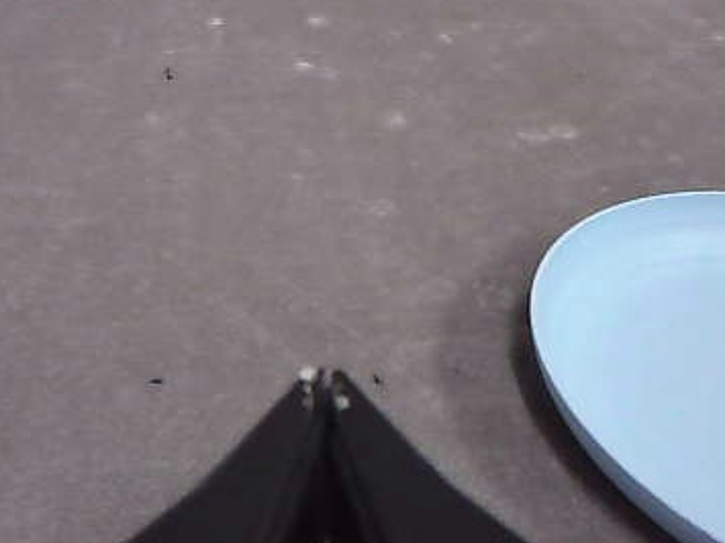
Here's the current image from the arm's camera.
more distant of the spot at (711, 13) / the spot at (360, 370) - The spot at (711, 13)
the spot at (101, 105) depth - 458 millimeters
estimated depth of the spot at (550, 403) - 311 millimeters
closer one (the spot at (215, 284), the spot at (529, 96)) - The spot at (215, 284)
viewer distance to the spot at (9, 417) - 284 millimeters
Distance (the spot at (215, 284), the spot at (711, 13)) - 451 millimeters
